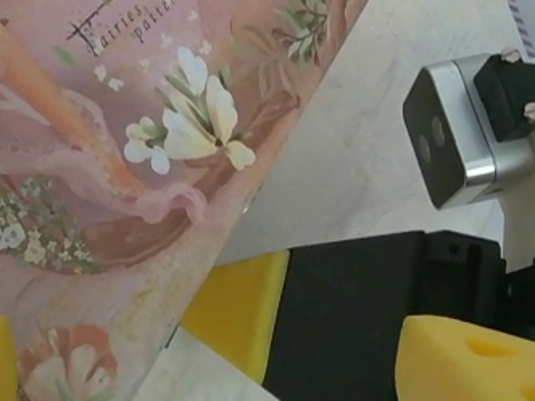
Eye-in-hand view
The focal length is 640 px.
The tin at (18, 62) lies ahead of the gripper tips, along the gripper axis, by 2 inches.
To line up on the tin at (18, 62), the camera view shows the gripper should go up.
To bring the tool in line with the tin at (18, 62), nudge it left.
